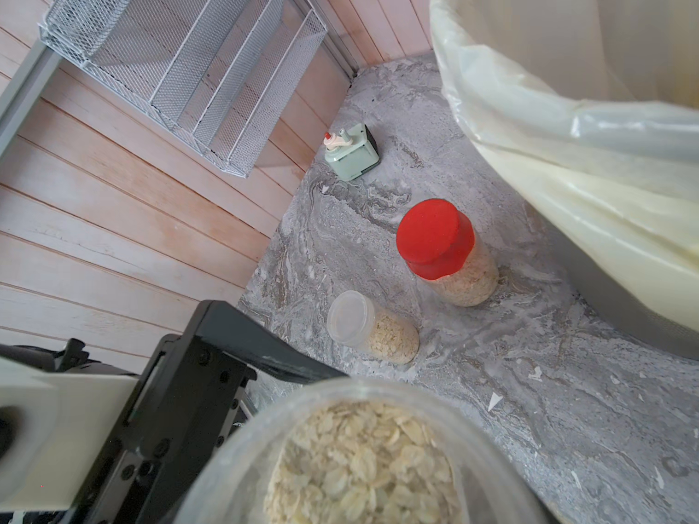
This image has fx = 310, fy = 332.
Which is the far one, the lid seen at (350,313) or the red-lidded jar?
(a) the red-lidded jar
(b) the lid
b
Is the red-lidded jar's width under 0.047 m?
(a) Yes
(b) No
b
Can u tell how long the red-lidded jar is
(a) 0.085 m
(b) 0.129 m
b
